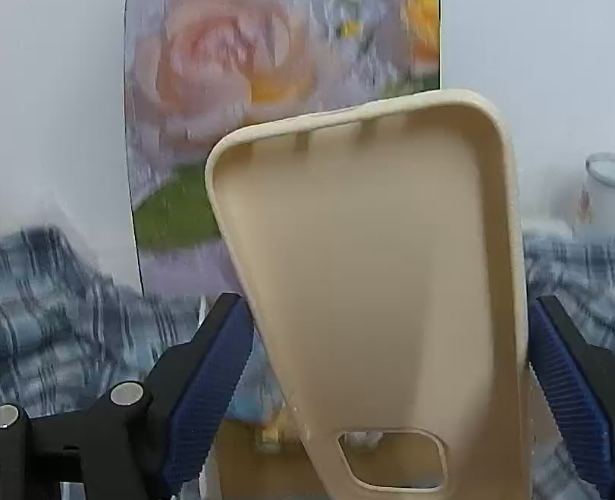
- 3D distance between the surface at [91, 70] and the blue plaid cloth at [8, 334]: 0.262 m.
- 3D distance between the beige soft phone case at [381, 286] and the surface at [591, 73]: 0.566 m.
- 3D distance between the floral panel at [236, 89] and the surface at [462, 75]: 0.257 m.
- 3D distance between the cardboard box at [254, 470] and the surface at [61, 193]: 0.365 m.
